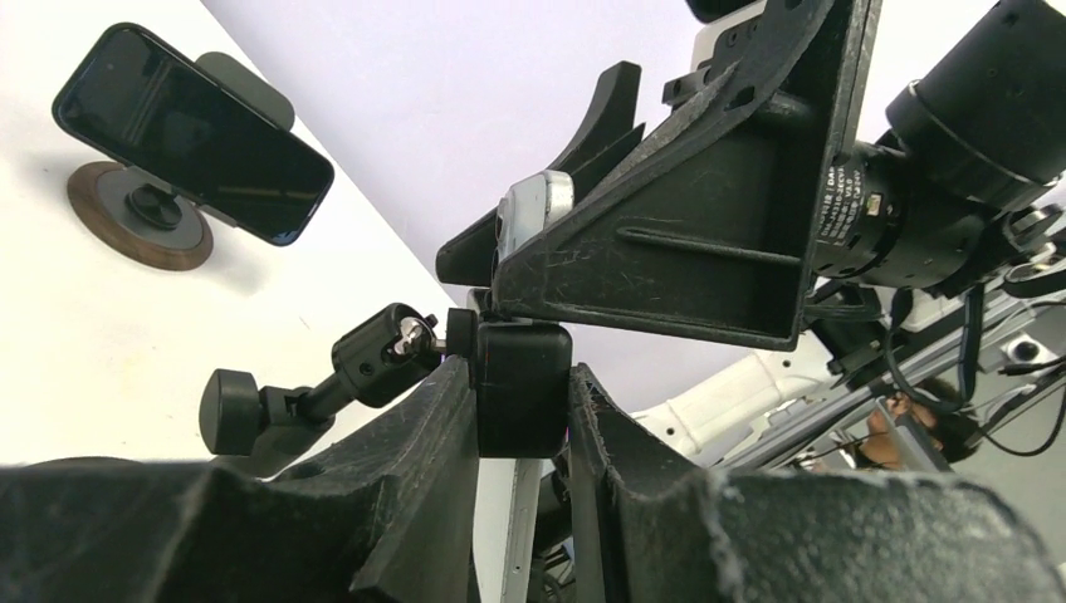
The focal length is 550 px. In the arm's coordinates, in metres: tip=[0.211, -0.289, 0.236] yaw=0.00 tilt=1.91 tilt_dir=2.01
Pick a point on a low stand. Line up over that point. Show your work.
Low stand: pixel (150, 222)
Spot straight below the gripper: (523, 367)
Error right in the picture ≈ -0.168 m
Error up in the picture ≈ 0.236 m
Picture right, in the arm's axes = (cos(yaw), sin(yaw)) = (cos(0.00), sin(0.00)) = (1.000, 0.000)
Picture up, in the arm's axes = (-sin(yaw), cos(yaw)) = (0.000, 1.000)
Move = error right × picture right + error up × picture up = -0.168 × (1.000, 0.000) + 0.236 × (0.000, 1.000) = (-0.168, 0.236) m
New position = tip + move = (0.211, -0.289) + (-0.168, 0.236) = (0.043, -0.053) m
Distance to move = √((-0.168)² + 0.236²) = 0.290 m
Lined up already (within 0.02 m)? 0.290 ≥ 0.02, so no
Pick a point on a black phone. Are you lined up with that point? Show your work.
Black phone: pixel (142, 106)
Spot straight below the gripper: (523, 367)
Error right in the picture ≈ -0.204 m
Error up in the picture ≈ 0.204 m
Picture right, in the arm's axes = (cos(yaw), sin(yaw)) = (cos(0.00), sin(0.00)) = (1.000, 0.000)
Picture up, in the arm's axes = (-sin(yaw), cos(yaw)) = (0.000, 1.000)
Move = error right × picture right + error up × picture up = -0.204 × (1.000, 0.000) + 0.204 × (0.000, 1.000) = (-0.204, 0.204) m
New position = tip + move = (0.211, -0.289) + (-0.204, 0.204) = (0.007, -0.085) m
Distance to move = √((-0.204)² + 0.204²) = 0.288 m
Lined up (within 0.02 m)? 0.288 ≥ 0.02, so no
